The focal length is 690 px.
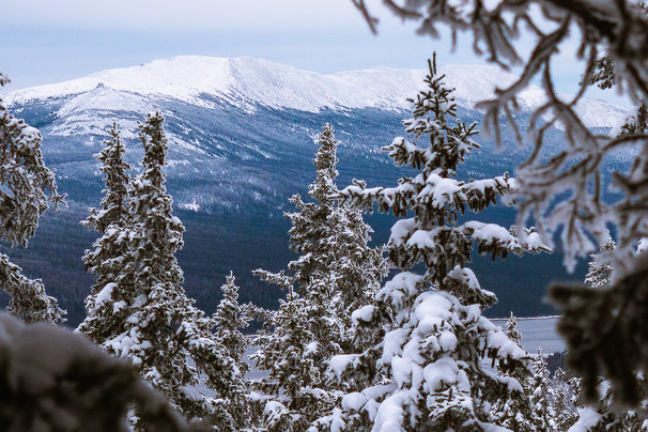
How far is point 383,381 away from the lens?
36.3 ft

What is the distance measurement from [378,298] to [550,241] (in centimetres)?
848

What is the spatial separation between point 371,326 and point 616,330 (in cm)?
963

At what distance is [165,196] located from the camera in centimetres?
1546

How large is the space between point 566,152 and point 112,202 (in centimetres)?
1547

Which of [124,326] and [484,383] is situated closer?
[484,383]

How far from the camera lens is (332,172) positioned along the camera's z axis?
81.4 feet

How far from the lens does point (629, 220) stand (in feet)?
8.40

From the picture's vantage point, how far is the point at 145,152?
611 inches

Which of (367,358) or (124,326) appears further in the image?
(124,326)

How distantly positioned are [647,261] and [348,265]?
73.2ft

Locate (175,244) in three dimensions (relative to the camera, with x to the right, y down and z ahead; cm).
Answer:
(-334, 62, 1541)

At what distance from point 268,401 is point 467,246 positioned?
13.9 metres

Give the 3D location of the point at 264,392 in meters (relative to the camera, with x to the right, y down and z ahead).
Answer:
(-2.22, 6.49, 25.86)

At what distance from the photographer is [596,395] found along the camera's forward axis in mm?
1720

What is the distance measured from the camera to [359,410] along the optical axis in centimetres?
1125

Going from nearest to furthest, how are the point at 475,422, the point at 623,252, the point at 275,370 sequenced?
the point at 623,252, the point at 475,422, the point at 275,370

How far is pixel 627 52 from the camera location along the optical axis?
2264 mm

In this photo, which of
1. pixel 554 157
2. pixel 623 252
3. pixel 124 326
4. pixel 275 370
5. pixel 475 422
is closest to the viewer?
pixel 623 252

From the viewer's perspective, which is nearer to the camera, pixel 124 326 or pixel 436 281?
pixel 436 281

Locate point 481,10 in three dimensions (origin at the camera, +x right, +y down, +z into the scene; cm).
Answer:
(68, -90, 294)

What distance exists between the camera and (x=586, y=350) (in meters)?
2.17

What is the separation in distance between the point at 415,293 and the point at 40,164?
6.64 m
